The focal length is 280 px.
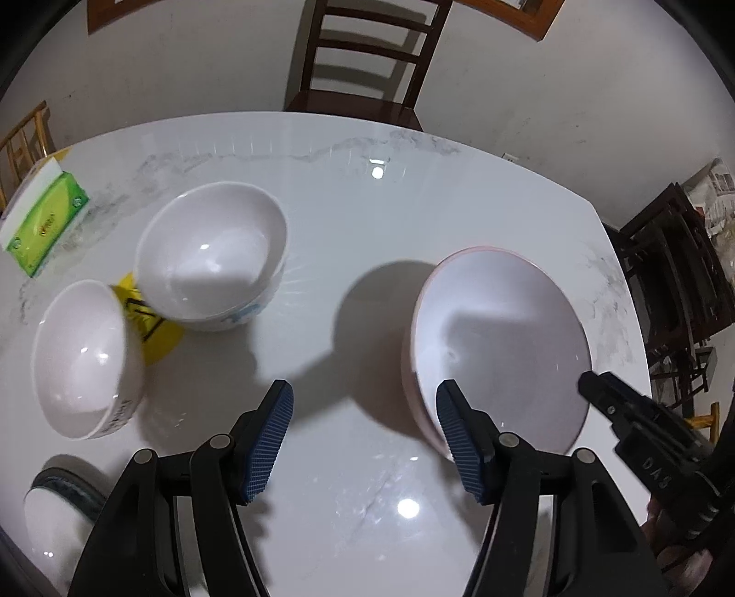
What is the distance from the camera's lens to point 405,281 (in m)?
0.251

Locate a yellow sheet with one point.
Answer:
(151,322)

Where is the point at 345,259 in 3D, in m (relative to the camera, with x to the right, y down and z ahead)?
(-0.018, -0.046, 0.247)

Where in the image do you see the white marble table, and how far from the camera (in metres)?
(367, 205), 0.278 metres

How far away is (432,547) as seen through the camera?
16.3 centimetres

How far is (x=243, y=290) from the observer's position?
21.6 centimetres

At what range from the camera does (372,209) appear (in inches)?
10.93

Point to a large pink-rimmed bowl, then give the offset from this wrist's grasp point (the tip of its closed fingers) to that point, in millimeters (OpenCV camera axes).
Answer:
(500, 350), offset (115, -2, 90)

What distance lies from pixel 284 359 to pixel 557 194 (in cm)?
52.4

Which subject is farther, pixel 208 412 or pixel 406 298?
pixel 406 298

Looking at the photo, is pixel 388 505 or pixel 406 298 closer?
pixel 388 505

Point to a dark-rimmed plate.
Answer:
(60, 509)

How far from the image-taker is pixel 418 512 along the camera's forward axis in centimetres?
17.5

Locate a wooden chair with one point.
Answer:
(363, 59)

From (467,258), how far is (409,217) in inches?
5.03

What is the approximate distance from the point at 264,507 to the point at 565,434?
0.711 ft

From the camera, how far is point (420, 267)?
0.260 m

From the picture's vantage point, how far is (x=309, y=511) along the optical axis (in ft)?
0.532

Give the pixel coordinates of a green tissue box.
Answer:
(45, 225)

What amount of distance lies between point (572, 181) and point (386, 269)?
4.760 feet

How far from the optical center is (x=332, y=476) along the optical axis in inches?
6.93

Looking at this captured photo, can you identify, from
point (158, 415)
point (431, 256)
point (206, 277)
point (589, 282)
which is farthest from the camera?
point (589, 282)

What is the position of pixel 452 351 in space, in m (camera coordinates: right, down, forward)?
(0.071, 0.032, 0.223)
